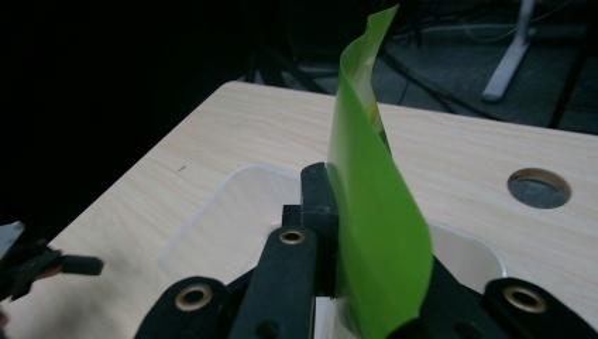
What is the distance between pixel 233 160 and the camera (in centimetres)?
46.2

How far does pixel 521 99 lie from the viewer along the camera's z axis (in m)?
1.163

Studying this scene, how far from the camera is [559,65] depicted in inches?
47.83

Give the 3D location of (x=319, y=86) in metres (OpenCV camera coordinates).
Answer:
(0.109, -0.427, 1.593)

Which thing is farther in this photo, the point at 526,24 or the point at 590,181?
the point at 526,24

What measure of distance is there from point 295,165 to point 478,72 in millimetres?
1286

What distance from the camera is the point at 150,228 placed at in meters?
0.420

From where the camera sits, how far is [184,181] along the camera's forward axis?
1.522ft

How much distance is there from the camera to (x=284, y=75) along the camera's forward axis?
1.618 meters

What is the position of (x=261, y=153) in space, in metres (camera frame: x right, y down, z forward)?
(-0.054, -0.023, 0.452)

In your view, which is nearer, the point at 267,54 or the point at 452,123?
the point at 452,123

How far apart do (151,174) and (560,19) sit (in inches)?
71.66

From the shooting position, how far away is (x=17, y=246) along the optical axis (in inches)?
12.40

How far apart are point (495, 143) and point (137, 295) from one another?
44.6cm

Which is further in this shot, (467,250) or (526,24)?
(526,24)

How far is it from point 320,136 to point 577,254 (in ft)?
0.972

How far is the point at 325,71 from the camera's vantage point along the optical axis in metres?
1.707
